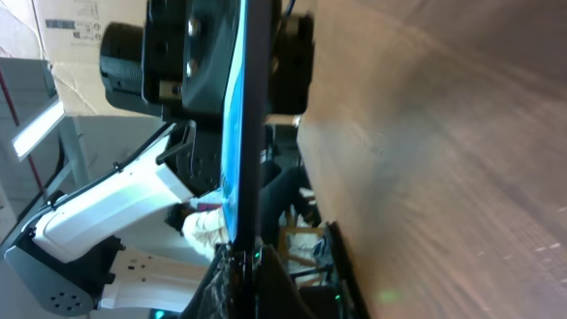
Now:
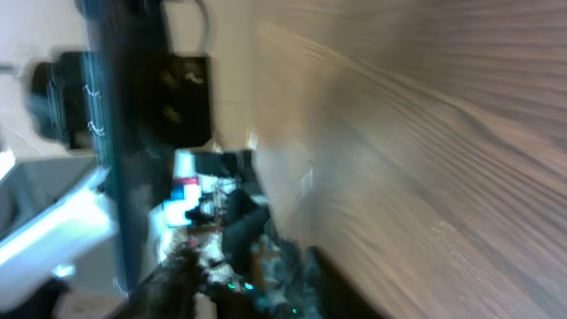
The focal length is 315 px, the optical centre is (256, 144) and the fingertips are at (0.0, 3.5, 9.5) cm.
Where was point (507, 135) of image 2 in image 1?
out of view
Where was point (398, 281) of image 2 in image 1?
[470, 288]
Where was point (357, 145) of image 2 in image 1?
[436, 139]
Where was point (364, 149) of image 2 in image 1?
[446, 145]
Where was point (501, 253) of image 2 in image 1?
out of view
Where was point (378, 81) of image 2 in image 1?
[474, 68]
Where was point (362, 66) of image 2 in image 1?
[456, 50]
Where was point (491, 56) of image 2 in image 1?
out of view
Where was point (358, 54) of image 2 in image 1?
[452, 38]
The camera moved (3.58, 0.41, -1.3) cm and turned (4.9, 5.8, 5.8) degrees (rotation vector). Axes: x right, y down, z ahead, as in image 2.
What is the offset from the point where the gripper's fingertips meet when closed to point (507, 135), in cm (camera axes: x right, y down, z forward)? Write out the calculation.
Same point in image 1: out of view, so can't triangulate
Depth by eye: about 16.9 cm
Right of the camera = (x - centre x) * depth / focal length = (507 - 256) * 16.9 / 315 = 13.5 cm
Down from the camera = (y - centre y) * depth / focal length = (135 - 144) * 16.9 / 315 = -0.5 cm
From the fingertips = (right, down, depth) - fingertips = (13.5, -0.5, 16.9) - (0.0, 3.5, 9.5) = (13.5, -4.0, 7.4) cm
If I closed now, would that point be between the fingertips? no
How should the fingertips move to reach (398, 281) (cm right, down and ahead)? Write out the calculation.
Same point in image 1: (470, 288)
Lens distortion: small
Without the rotation = (470, 288) rotated by (-4.9, -5.8, -5.8) degrees = (448, 291)
Shift in x = 448 - 398 = 50 px
Pixels from centre = 448 - 256 = 192 px
Depth = (focal length * move right - pixels from centre * move ahead) / shift = (315 * 3.58 - 192 * (-1.3)) / 50 = (1127.7 - (-249.6)) / 50 = 1377.3 / 50 = 27.5 cm
Right of the camera: about 12.6 cm
Down from the camera: about 12.1 cm
From the fingertips = (right, down, depth) - fingertips = (12.6, 12.1, 27.5) - (0.0, 3.5, 9.5) = (12.6, 8.6, 18.0) cm
If I closed now, would that point be between the fingertips? no
